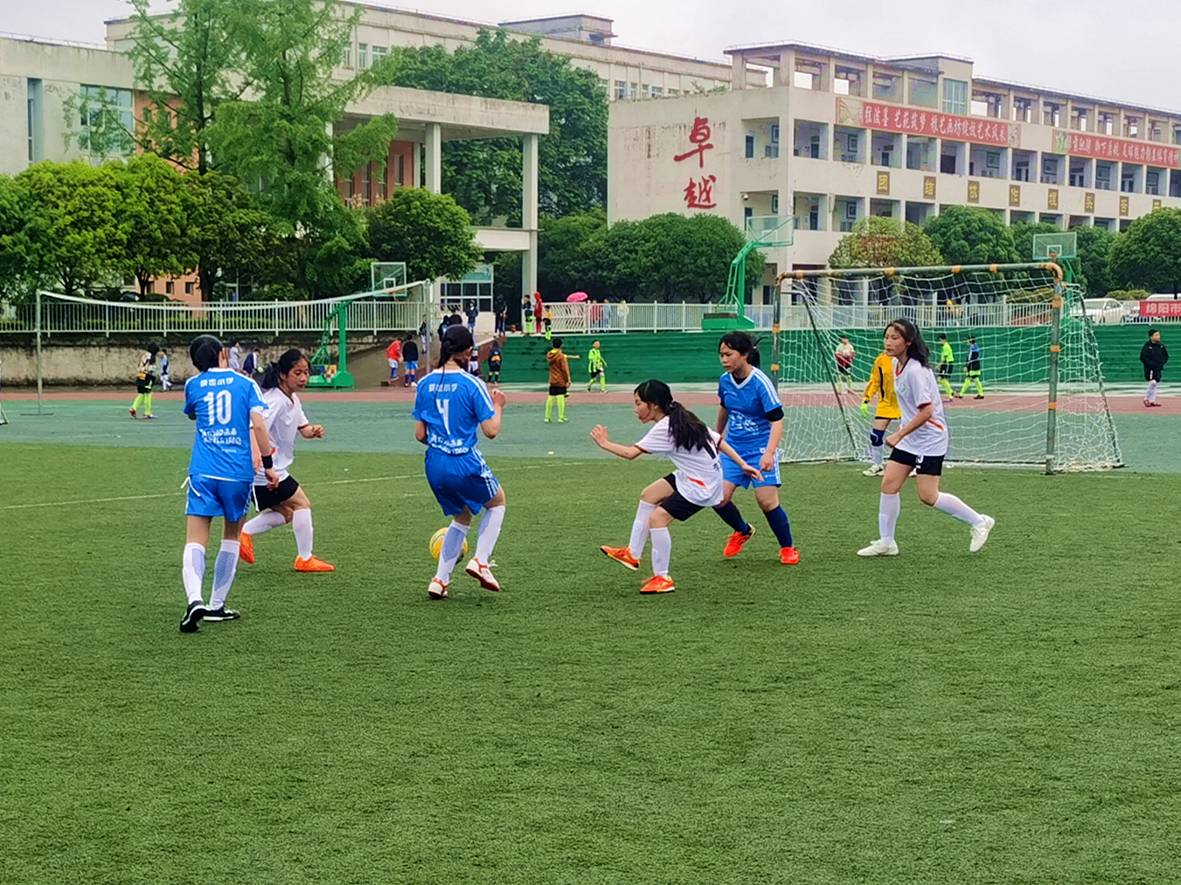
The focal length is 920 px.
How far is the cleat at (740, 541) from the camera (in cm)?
550.0
